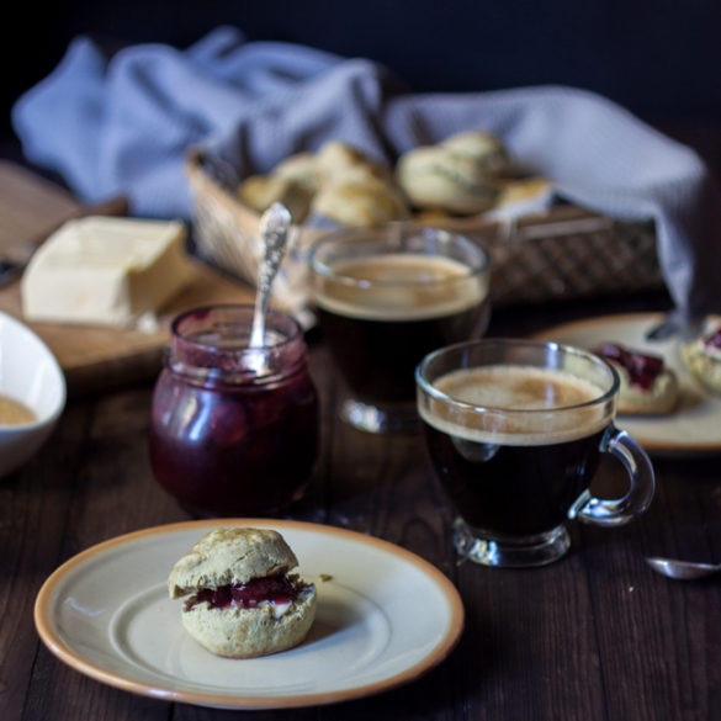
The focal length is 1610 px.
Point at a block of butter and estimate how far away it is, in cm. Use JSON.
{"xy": [106, 271], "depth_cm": 89.1}
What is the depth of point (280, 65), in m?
1.246
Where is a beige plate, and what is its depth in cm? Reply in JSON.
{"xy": [327, 667], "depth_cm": 59.6}
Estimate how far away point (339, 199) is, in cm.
92.0
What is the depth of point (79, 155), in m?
1.226
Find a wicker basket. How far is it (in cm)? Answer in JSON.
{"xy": [513, 248], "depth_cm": 92.6}
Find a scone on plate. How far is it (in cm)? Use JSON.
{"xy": [243, 593], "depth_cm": 60.8}
